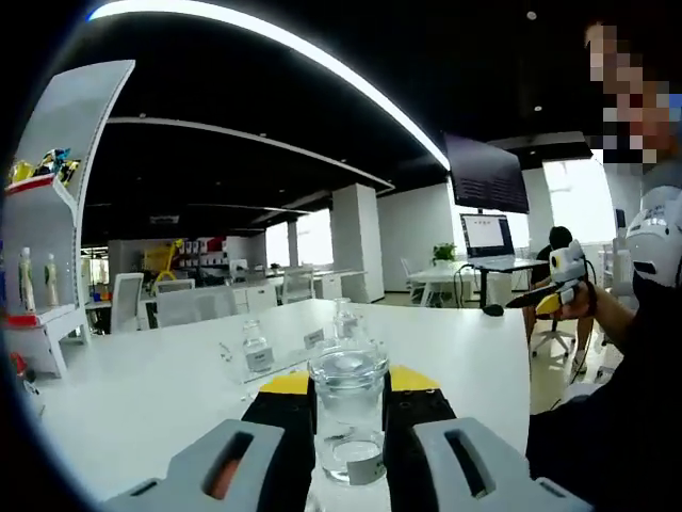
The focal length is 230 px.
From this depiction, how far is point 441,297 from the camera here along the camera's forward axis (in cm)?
240.0

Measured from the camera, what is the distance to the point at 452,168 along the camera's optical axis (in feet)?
2.773

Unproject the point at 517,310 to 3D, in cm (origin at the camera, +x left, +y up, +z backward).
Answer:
(-64.8, -19.4, -66.8)

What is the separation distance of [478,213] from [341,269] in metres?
4.142

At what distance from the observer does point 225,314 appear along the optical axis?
41.80 inches

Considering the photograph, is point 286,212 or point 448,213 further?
point 286,212

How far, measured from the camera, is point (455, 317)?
0.756m

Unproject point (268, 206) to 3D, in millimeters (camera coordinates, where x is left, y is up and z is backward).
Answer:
(2152, 1442, -5678)

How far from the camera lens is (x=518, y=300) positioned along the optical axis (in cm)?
38.7

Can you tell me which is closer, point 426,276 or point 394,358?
point 394,358

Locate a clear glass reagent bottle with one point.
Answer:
(347, 427)

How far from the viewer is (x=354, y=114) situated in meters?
2.625

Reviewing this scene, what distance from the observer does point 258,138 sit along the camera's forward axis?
2.566m

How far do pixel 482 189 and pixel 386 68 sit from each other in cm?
194.3

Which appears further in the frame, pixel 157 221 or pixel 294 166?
pixel 157 221

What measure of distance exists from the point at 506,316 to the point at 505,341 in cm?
24.2

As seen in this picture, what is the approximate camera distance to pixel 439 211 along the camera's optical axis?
193.18 inches

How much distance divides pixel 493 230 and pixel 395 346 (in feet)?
2.779
